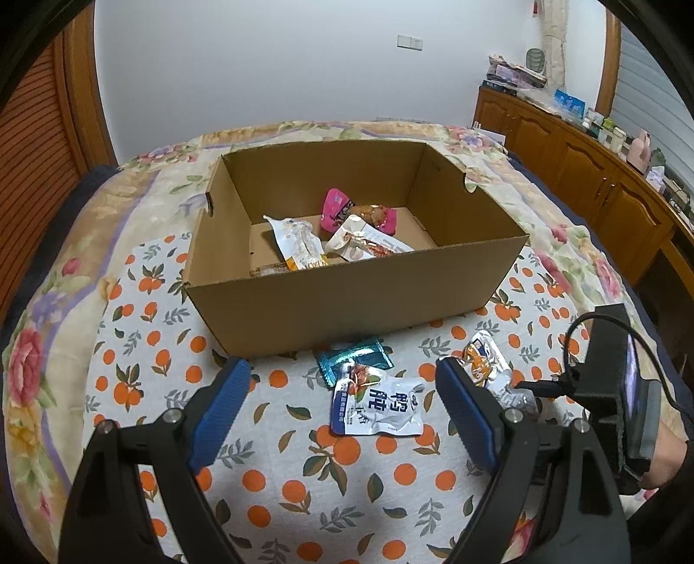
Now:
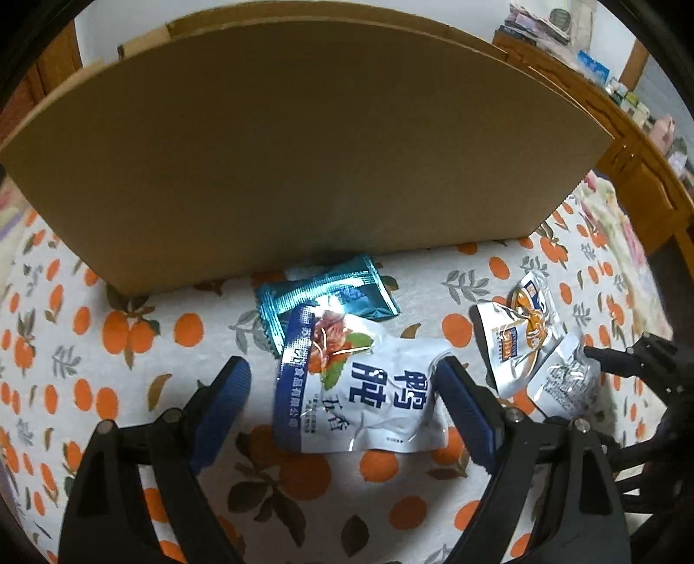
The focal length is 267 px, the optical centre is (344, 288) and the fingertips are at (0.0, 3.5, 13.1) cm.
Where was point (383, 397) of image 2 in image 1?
[385, 405]
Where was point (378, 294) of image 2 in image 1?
[381, 356]
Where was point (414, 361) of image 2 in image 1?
[402, 388]
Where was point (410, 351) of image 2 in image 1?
[400, 384]
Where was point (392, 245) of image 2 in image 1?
[390, 327]
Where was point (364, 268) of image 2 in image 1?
[373, 343]
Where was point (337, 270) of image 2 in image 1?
[359, 344]
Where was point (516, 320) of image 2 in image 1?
[464, 364]
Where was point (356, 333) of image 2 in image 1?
[372, 375]
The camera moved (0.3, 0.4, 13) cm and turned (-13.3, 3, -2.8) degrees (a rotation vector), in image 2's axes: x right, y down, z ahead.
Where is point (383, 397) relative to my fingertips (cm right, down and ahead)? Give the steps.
Same point in image 1: (385, 405)
Lens distortion: too large to triangulate
Depth: about 10.8 cm
Right of the camera: about 1.7 cm
Down from the camera: about 4.7 cm
Offset = (right, down, depth) - fingertips = (1.7, 4.7, 10.8) - (0.0, 3.5, 13.1) = (1.7, 1.2, -2.3) cm
If I closed now, would that point be between the fingertips? maybe
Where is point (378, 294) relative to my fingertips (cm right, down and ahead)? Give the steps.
Same point in image 1: (381, 356)
Lens distortion: too large to triangulate
Depth: about 14.1 cm
Right of the camera = (x - centre x) * depth / focal length = (378 - 344) * 14.1 / 267 = 1.8 cm
Down from the camera = (y - centre y) * depth / focal length = (294 - 288) * 14.1 / 267 = 0.3 cm
Offset = (right, down, depth) - fingertips = (1.8, 0.3, 14.1) - (0.0, 3.5, 13.1) = (1.8, -3.2, 1.0) cm
If I closed now, would that point be between the fingertips? no
